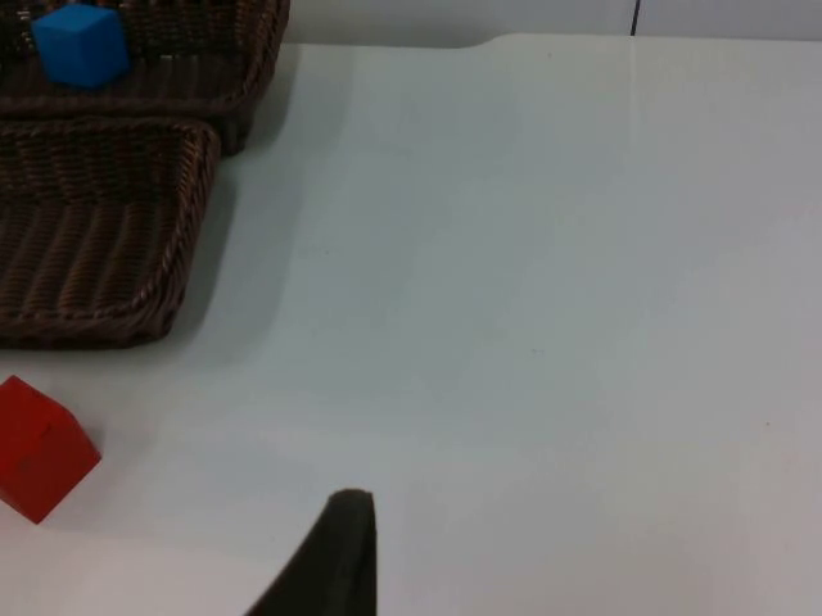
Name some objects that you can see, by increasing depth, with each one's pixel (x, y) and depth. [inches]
- red cube: [45, 452]; 16.4 in
- brown wicker basket: [100, 218]; 22.5 in
- blue cube: [78, 45]; 25.1 in
- brown wicker basket: [212, 62]; 27.3 in

